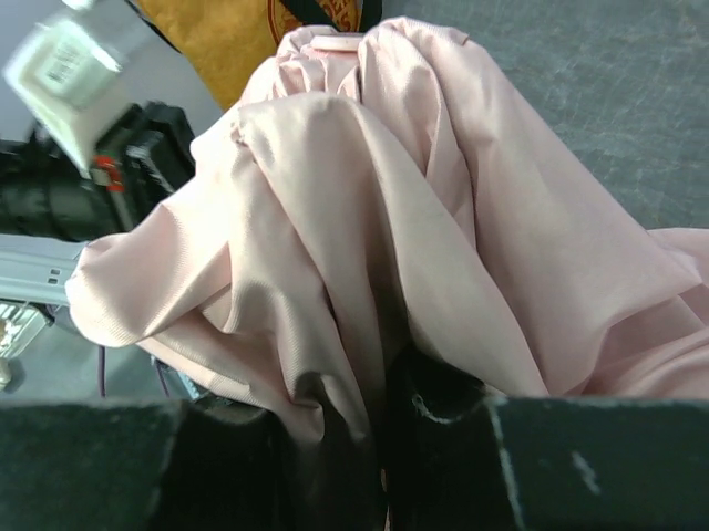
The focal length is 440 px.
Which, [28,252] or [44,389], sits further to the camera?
[44,389]

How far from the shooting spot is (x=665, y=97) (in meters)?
0.468

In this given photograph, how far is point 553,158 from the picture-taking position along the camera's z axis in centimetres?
7.9

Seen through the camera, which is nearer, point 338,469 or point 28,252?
point 338,469

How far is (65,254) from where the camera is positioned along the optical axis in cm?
48.0

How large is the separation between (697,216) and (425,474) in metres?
0.497

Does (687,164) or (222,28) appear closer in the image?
(687,164)

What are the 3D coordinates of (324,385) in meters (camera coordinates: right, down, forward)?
(-0.005, 0.020, 0.072)

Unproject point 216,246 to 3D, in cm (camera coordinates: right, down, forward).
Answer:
(-2.2, -0.3, 7.0)

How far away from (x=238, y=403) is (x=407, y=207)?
0.043 metres

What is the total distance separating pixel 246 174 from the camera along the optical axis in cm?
6.8

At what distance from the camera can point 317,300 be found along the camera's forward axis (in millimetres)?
68

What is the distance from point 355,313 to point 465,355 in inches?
0.78

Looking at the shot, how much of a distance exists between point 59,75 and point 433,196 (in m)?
0.198

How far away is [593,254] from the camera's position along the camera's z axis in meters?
0.077

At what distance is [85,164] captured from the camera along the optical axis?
0.691ft

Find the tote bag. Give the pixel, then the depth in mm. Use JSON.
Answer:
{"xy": [244, 38], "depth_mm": 533}

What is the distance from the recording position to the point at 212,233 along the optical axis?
0.235ft
